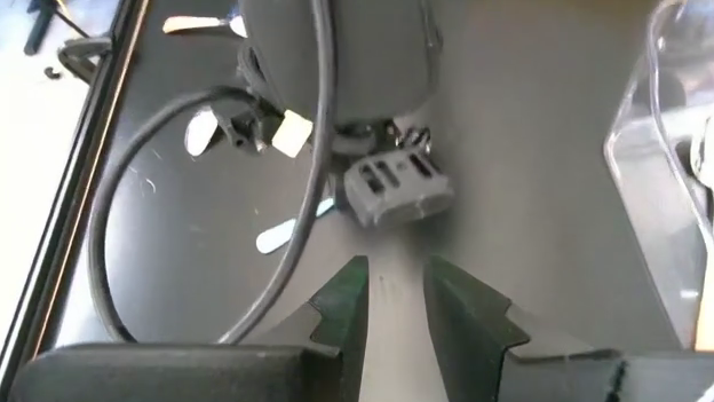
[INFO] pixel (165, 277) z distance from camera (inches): 13.1
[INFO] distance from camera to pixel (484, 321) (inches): 2.6
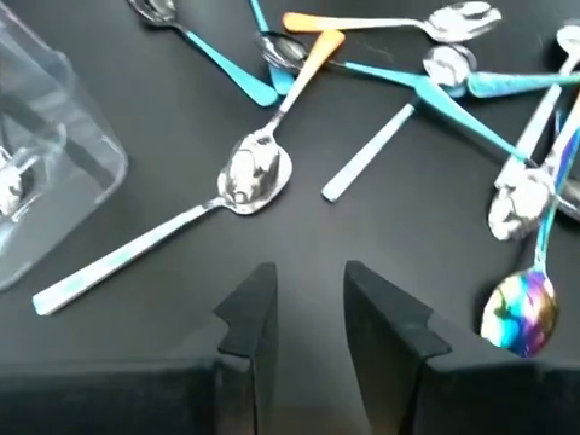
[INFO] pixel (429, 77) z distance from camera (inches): 12.4
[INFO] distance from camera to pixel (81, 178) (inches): 10.2
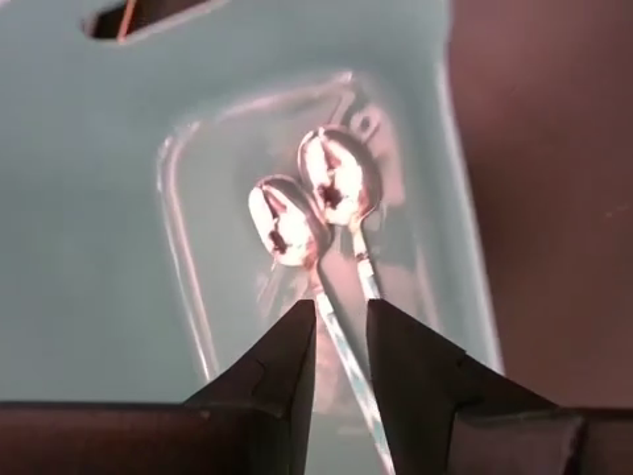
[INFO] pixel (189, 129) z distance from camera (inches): 9.3
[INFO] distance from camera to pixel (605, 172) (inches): 7.7
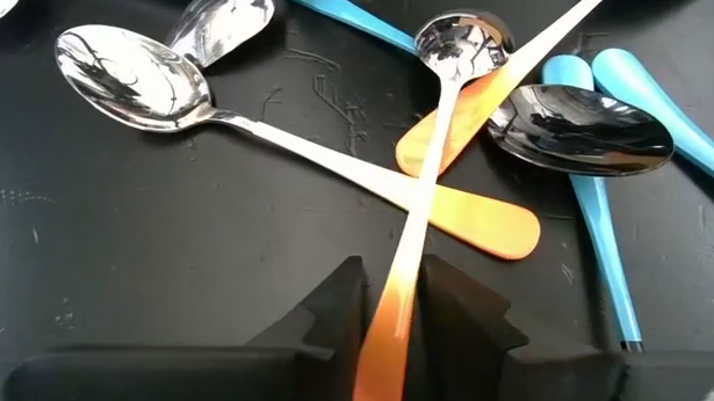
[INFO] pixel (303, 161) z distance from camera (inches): 4.5
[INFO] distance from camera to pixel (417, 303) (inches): 3.8
